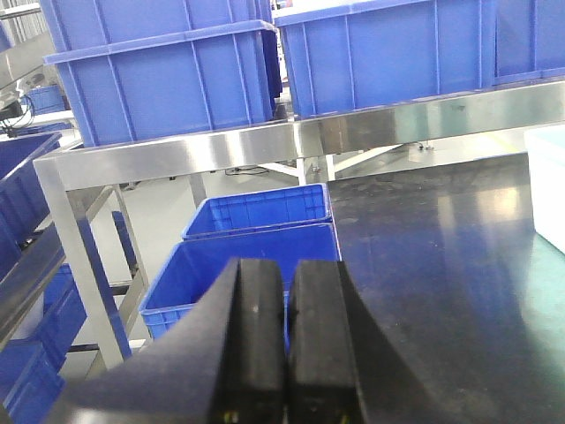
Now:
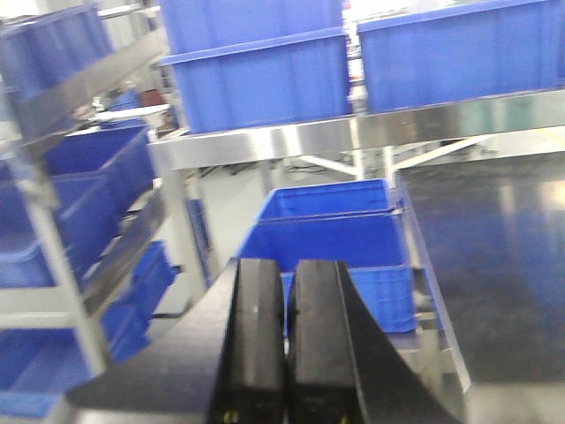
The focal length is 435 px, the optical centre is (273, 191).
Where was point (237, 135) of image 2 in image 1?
[140, 148]
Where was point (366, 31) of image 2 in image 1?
[287, 25]
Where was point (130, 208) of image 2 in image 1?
[37, 228]
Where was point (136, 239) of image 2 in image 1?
[42, 265]
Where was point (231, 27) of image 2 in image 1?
[128, 19]
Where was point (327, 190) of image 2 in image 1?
[263, 198]
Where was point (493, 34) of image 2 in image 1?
[424, 29]
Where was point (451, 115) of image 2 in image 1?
[384, 120]
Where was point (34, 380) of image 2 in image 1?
out of view
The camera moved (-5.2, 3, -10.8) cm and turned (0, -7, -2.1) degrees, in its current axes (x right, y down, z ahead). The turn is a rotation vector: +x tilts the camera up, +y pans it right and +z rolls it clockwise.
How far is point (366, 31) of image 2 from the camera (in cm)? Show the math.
Same point in image 1: (287, 25)
Lens distortion: small
Corrected for the turn = (287, 25) rotated by (0, 7, 2.1) degrees = (347, 25)
Shift in x = 347 − 366 = -19 px
Pixels from centre = 347 − 273 = 74 px
Depth = (focal length × move right − pixels from centre × move ahead) ÷ shift = (435 × (-5.2) − 74 × (-10.8)) ÷ (-19) = (-2262 − (-799.2)) ÷ (-19) = -1462.8 ÷ (-19) = 77.0 cm
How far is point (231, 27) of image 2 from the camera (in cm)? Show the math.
Same point in image 1: (128, 19)
Lens distortion: small
Corrected for the turn = (128, 19) rotated by (0, 7, 2.1) degrees = (191, 20)
Shift in x = 191 − 231 = -40 px
Pixels from centre = 191 − 273 = -82 px
Depth = (focal length × move right − pixels from centre × move ahead) ÷ shift = (435 × (-5.2) − (-82) × (-10.8)) ÷ (-40) = (-2262 − 885.6) ÷ (-40) = -3147.6 ÷ (-40) = 78.7 cm
